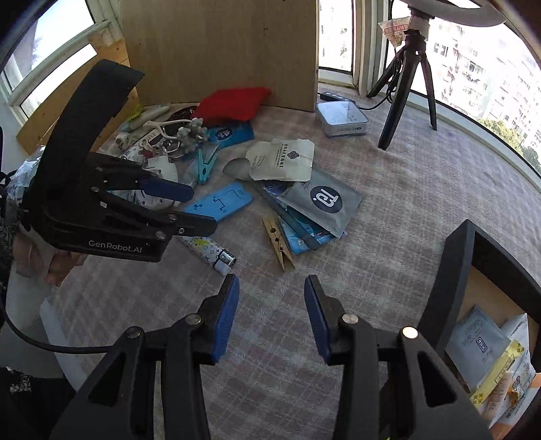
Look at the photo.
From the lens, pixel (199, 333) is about 72 millimetres away.
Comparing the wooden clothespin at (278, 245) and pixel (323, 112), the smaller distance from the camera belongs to the wooden clothespin at (278, 245).
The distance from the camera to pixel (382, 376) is 134 millimetres.
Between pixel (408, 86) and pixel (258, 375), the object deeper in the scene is pixel (408, 86).
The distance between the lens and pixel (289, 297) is 185 millimetres.
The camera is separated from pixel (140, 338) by 61 millimetres.
